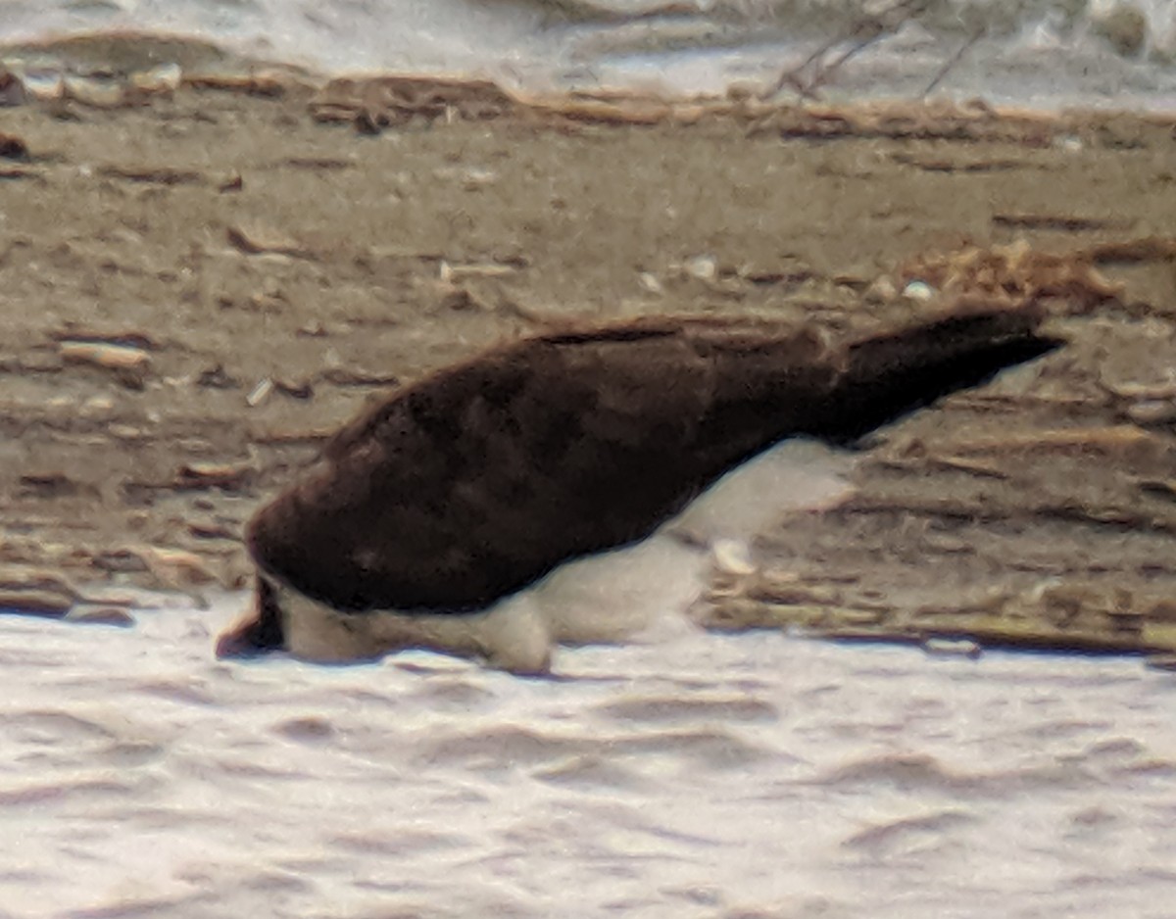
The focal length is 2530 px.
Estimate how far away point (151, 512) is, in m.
1.59
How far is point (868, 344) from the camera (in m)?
1.53
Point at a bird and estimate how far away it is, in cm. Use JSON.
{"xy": [575, 473], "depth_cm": 152.4}
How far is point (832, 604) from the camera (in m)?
1.62
